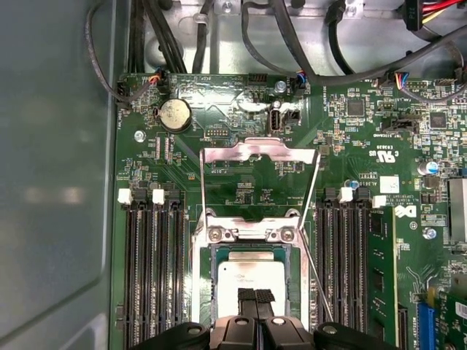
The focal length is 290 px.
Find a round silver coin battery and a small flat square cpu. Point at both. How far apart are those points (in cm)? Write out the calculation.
Round silver coin battery: at (176, 114), depth ≈ 18.9 cm
Small flat square cpu: at (252, 273), depth ≈ 18.1 cm
Offset across the image ≈ 11.3 cm
Depth offset = 18.9 − 18.1 = 0.8 cm
Straight-line distance = √(offset across the image² + depth offset²) = √(11.3² + 0.8²) = 11.3 cm
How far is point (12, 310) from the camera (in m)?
0.10
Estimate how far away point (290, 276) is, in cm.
18.8
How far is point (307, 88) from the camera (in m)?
0.20
